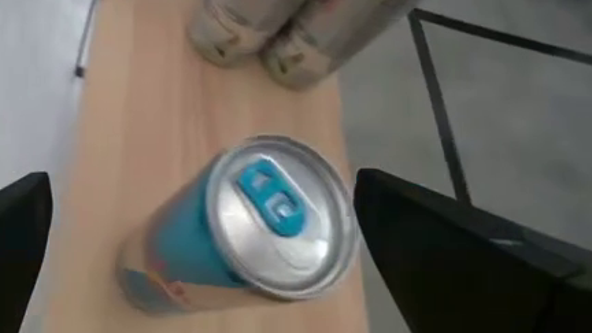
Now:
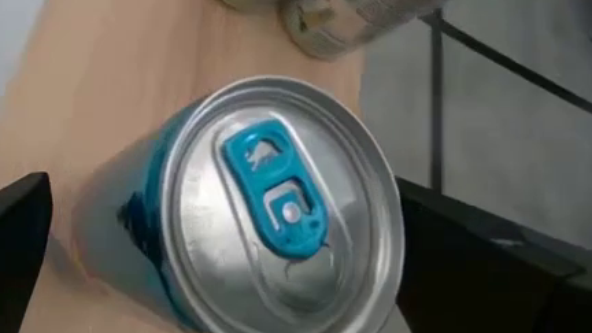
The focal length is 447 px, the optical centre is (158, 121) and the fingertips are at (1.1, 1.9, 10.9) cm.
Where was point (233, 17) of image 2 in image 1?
[226, 72]
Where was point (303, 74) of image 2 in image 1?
[291, 104]
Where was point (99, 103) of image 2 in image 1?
[140, 163]
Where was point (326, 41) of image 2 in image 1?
[304, 76]
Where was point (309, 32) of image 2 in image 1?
[288, 72]
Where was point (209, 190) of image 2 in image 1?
[233, 205]
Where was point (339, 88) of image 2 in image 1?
[323, 109]
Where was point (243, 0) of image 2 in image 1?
[230, 59]
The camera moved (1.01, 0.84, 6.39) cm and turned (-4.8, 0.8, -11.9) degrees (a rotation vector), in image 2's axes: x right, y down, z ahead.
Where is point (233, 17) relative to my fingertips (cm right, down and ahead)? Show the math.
Match in image 1: (226, 72)
Lens distortion: small
Without the rotation = (226, 72) rotated by (4.8, -0.8, 11.9) degrees = (233, 49)
Disparity in y = 49 − 17 = 32 px
Pixels from centre = 49 − 121 = -72 px
Depth = (focal length × move down − pixels from centre × move ahead) / disparity = (447 × 0.84 − (-72) × 6.39) / 32 = (375.48 − (-460.08)) / 32 = 835.56 / 32 = 26.1 cm
Right of the camera = (x − centre x) × depth / focal length = (233 − 158) × 26.1 / 447 = 4.4 cm
Down from the camera = (y − centre y) × depth / focal length = (17 − 121) × 26.1 / 447 = -6.1 cm
Offset = (right, down, depth) − fingertips = (4.4, -6.1, 26.1) − (1.1, 1.9, 10.9) = (3.3, -8.0, 15.2) cm
Is that point where the fingertips would close? no
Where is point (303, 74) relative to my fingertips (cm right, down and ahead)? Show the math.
Match in image 1: (291, 104)
Lens distortion: small
Without the rotation = (291, 104) rotated by (4.8, -0.8, 11.9) degrees = (289, 94)
Disparity in y = 94 − 74 = 20 px
Pixels from centre = 94 − 121 = -27 px
Depth = (focal length × move down − pixels from centre × move ahead) / disparity = (447 × 0.84 − (-27) × 6.39) / 20 = (375.48 − (-172.53)) / 20 = 548.01 / 20 = 27.4 cm
Right of the camera = (x − centre x) × depth / focal length = (303 − 158) × 27.4 / 447 = 8.9 cm
Down from the camera = (y − centre y) × depth / focal length = (74 − 121) × 27.4 / 447 = -2.9 cm
Offset = (right, down, depth) − fingertips = (8.9, -2.9, 27.4) − (1.1, 1.9, 10.9) = (7.8, -4.8, 16.5) cm
Is that point where the fingertips would close? no
